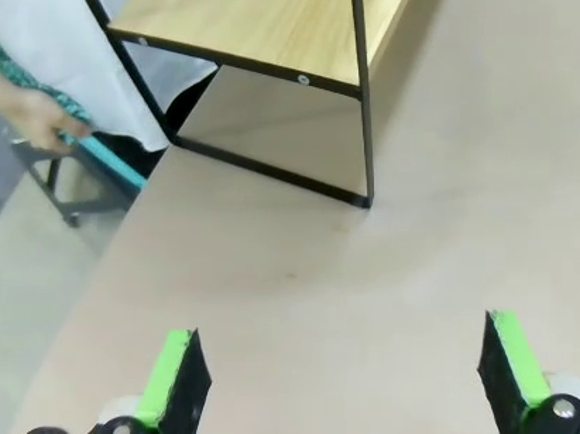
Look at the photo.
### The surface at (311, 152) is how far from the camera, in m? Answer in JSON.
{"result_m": 0.464}

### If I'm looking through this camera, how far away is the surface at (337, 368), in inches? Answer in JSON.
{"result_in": 15.0}

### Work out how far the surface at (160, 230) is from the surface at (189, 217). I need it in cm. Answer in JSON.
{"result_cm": 3.0}

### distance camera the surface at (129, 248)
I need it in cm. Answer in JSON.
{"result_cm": 45.2}

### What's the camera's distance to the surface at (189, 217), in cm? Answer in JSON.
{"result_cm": 45.6}

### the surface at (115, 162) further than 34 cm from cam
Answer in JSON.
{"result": true}

